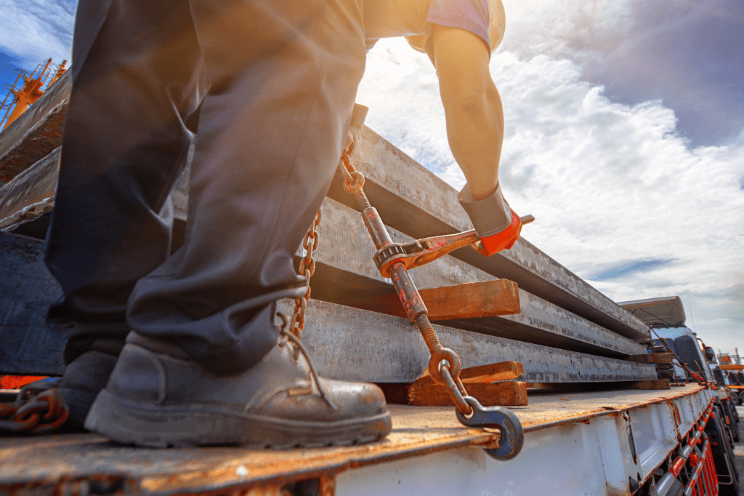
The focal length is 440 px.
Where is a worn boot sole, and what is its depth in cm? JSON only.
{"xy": [221, 428], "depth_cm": 43.7}
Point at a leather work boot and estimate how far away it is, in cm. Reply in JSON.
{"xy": [232, 402], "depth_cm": 44.4}
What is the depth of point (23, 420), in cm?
45.1
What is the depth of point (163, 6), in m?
0.603
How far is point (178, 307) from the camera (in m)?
0.457
